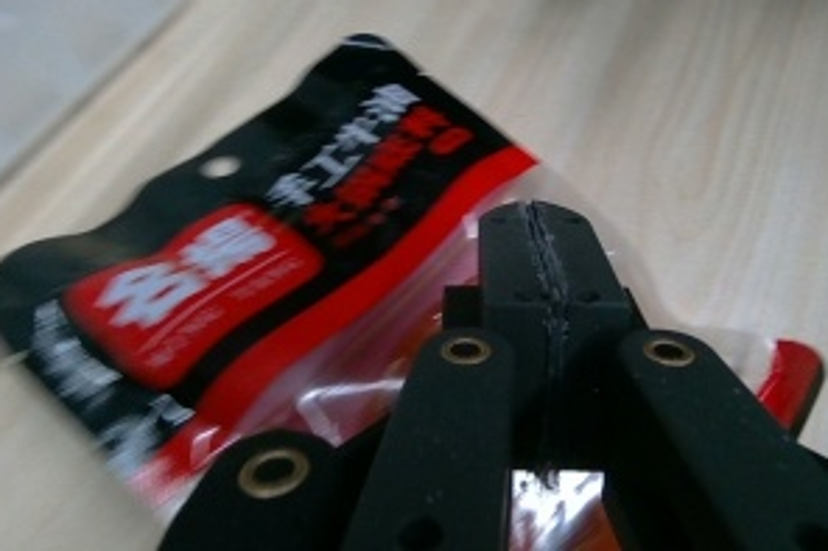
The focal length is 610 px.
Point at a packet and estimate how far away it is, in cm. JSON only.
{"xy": [213, 320], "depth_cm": 11.8}
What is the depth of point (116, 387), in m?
0.113
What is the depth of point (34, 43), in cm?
13.1
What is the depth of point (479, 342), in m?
0.072
